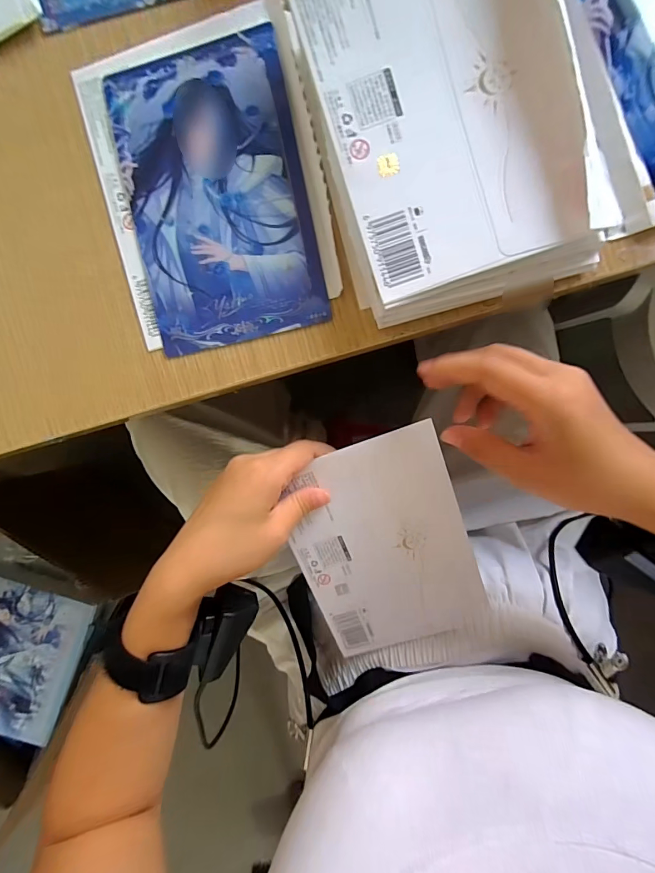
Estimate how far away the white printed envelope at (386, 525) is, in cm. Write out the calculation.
Edge pixels: (350, 445), (409, 642)
Physical span ~ 15.5 cm
Span in pixels = sqrt((409 - 350)**2 + (642 - 445)**2) = 206 px
Focal length ~ 400 px
Distance from the camera = focal length * physical span / span in pixels = 400 * 15.5 / 206 = 30.1 cm
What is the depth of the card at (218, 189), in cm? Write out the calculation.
Edge pixels: (186, 50), (247, 341)
Physical span ~ 18.2 cm
Span in pixels = sqrt((247 - 186)**2 + (341 - 50)**2) = 297 px
Distance from the camera = focal length * physical span / span in pixels = 400 * 18.2 / 297 = 24.5 cm
